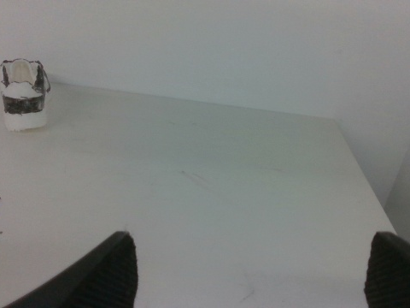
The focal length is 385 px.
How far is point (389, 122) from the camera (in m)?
0.660
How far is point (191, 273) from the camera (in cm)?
31.4
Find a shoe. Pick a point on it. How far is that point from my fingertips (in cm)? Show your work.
Where the fingertips would meet: at (252, 260), depth ~ 11.9 cm
Shoe: at (23, 94), depth ~ 45.8 cm
Forward = object depth - fingertip depth = 45.8 - 11.9 = 33.9 cm
Right of the fingertips ~ -24.9 cm
Down from the fingertips ~ -10.5 cm
Total distance = sqrt(forward**2 + right**2 + down**2) = sqrt(33.9**2 + (-24.9)**2 + (-10.5)**2) = 43.4 cm
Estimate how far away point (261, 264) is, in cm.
33.3
